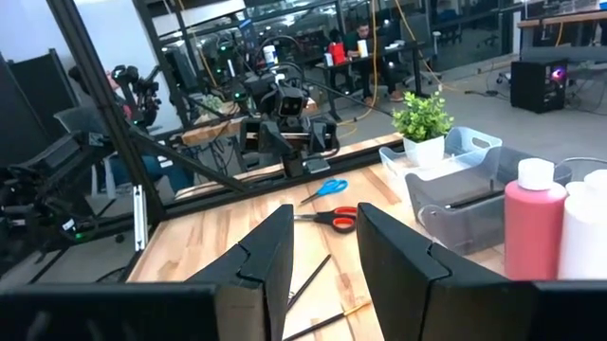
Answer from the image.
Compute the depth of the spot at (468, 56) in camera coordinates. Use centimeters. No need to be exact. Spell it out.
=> Four hundred sixty-three centimetres.
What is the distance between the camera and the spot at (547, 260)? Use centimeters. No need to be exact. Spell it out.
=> Thirty-one centimetres.
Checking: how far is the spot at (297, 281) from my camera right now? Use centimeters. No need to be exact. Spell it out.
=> Forty-seven centimetres.
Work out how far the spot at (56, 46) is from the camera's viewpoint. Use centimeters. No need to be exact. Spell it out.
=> Three hundred forty-five centimetres.
